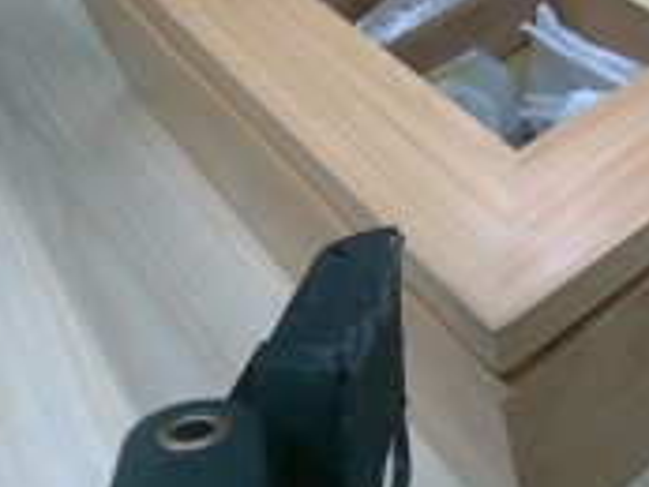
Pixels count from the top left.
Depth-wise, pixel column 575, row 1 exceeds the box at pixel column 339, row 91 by 3.5 centimeters.
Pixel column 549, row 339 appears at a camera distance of 11.2 centimeters.
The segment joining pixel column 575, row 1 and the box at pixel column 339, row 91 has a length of 7.0 centimeters.
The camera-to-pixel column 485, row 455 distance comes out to 14.6 centimeters.
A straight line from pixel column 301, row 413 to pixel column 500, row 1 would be 13.3 centimeters long.
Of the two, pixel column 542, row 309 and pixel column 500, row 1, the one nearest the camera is pixel column 542, row 309.
